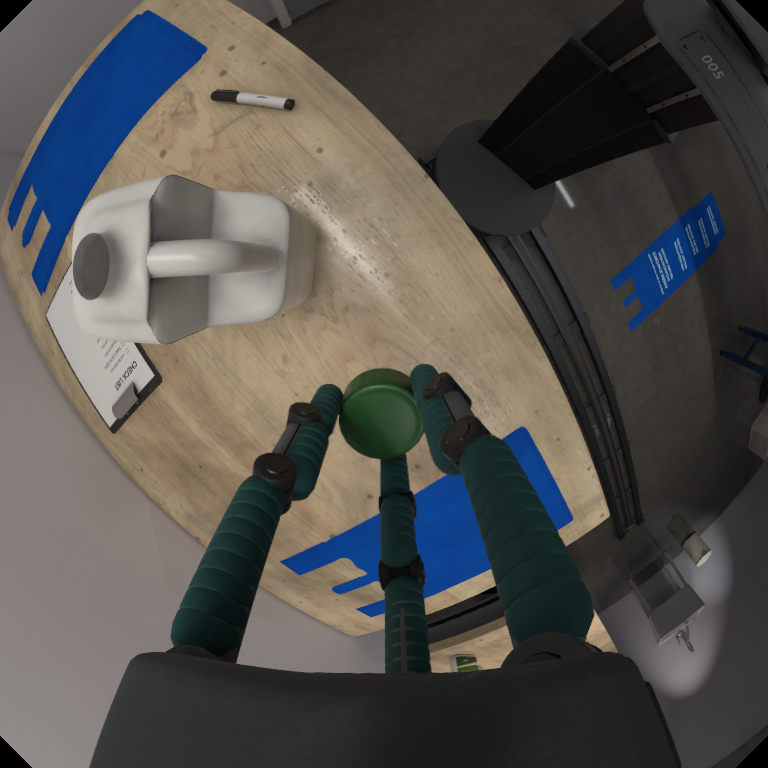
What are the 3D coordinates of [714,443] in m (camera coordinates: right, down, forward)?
(2.840, 0.511, 1.578)

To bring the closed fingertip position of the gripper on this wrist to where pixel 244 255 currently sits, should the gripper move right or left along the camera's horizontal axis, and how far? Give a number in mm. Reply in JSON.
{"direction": "left", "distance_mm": 91}

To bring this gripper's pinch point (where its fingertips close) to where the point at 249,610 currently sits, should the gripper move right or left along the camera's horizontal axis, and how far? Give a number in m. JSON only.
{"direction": "left", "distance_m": 0.030}

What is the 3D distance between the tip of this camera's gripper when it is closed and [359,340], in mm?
265

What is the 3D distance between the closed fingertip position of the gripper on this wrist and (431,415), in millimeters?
56

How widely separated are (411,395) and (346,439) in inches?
1.68

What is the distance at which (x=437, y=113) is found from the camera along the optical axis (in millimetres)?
936

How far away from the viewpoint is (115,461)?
500 millimetres

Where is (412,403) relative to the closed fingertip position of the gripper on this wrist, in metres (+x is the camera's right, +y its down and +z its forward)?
(0.015, -0.010, -0.007)

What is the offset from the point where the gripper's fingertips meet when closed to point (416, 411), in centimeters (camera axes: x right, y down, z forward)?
(1.8, -0.6, -0.5)

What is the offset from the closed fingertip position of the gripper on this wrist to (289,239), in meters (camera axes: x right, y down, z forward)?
(-0.085, -0.151, 0.089)

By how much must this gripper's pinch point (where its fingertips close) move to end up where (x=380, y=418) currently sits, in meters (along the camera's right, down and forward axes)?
(-0.001, -0.002, -0.004)

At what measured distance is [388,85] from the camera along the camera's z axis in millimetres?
884

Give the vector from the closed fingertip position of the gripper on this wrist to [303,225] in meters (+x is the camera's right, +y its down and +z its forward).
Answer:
(-0.084, -0.188, 0.130)

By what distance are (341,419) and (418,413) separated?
40 mm

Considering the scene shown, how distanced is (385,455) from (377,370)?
0.05 m

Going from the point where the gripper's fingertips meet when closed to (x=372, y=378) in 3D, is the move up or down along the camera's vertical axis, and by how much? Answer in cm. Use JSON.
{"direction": "up", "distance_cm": 2.3}

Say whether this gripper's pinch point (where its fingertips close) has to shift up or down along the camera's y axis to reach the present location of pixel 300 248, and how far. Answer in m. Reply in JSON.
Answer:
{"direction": "up", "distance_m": 0.161}

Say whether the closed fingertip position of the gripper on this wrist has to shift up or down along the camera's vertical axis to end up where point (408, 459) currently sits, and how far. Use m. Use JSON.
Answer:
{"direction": "down", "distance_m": 0.099}

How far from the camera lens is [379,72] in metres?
0.86
